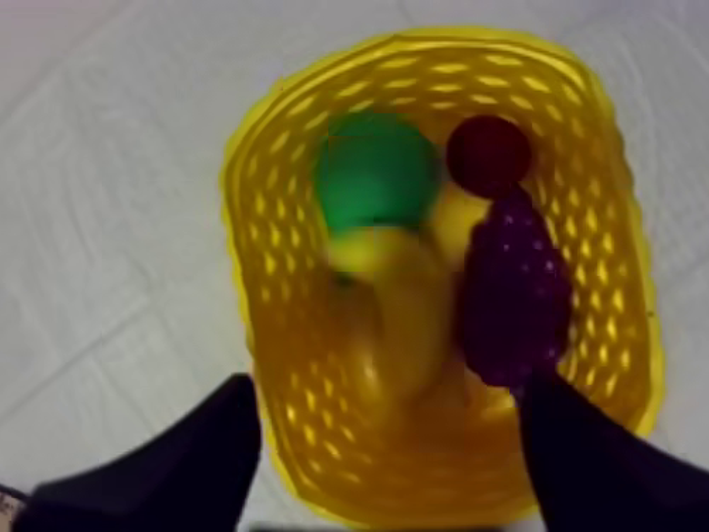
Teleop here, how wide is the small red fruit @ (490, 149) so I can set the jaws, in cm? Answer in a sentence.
The small red fruit @ (490, 149) measures 4.7 cm across.

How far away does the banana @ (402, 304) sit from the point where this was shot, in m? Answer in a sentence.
Seen from the camera, the banana @ (402, 304) lies at a depth of 0.285 m.

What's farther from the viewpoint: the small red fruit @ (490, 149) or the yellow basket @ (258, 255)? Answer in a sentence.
Out of the small red fruit @ (490, 149) and the yellow basket @ (258, 255), the one further from the camera is the small red fruit.

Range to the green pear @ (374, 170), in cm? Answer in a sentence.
The green pear @ (374, 170) is at a depth of 27.4 cm.

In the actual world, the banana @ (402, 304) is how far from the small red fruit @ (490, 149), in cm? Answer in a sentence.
The segment joining the banana @ (402, 304) and the small red fruit @ (490, 149) has a length of 9.8 cm.

